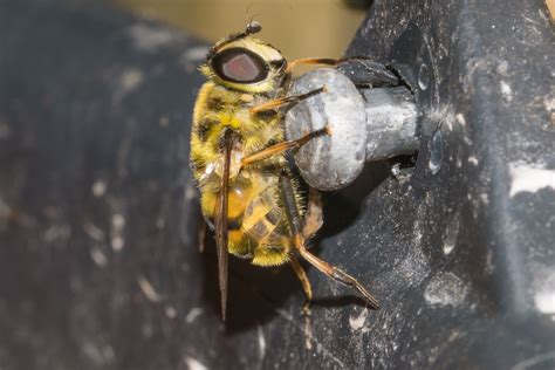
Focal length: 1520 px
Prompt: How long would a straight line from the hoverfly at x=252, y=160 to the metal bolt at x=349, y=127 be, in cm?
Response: 1.4

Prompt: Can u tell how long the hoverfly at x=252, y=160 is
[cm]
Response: 1.5

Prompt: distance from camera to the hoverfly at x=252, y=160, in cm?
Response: 8.1

